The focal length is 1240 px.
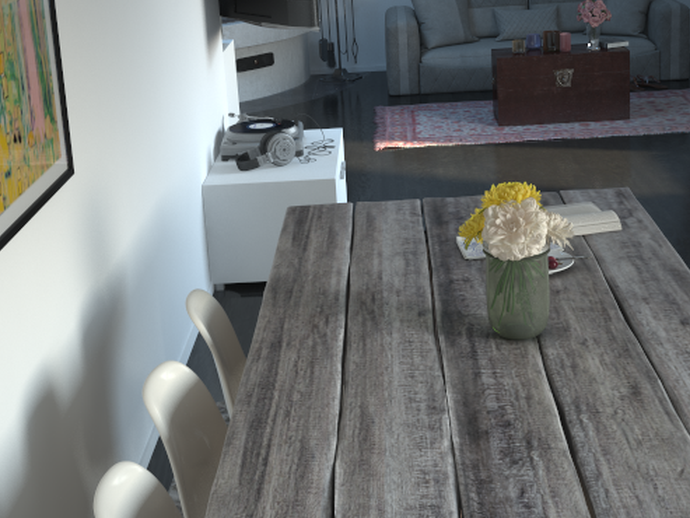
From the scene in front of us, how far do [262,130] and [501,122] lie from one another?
3.06 metres

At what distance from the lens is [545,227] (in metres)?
2.73

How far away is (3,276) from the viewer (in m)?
2.74

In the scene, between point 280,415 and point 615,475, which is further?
point 280,415

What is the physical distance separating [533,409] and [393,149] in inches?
228

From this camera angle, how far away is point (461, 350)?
285 centimetres

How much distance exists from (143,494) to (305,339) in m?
0.69

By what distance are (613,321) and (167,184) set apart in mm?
2252

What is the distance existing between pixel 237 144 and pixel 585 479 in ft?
13.0

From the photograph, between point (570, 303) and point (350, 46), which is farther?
point (350, 46)

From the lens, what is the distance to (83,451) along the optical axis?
11.0ft

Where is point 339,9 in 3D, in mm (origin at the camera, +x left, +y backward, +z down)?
(51, -11085, -2253)

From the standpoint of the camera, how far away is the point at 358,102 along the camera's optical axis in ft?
32.3

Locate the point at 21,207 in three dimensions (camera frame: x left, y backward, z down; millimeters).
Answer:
(733, -2816, -117)

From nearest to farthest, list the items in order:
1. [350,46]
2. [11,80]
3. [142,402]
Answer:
[11,80] → [142,402] → [350,46]

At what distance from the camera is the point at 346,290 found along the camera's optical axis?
3311 mm

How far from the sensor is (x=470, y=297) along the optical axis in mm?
3185

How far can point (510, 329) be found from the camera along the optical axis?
113 inches

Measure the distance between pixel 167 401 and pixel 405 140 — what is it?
5817 mm

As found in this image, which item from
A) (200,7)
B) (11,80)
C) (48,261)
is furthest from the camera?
(200,7)

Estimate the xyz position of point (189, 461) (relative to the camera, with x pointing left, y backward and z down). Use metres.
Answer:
(0.35, -2.83, 0.45)

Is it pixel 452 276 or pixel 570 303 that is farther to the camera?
pixel 452 276

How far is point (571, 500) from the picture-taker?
2195 millimetres
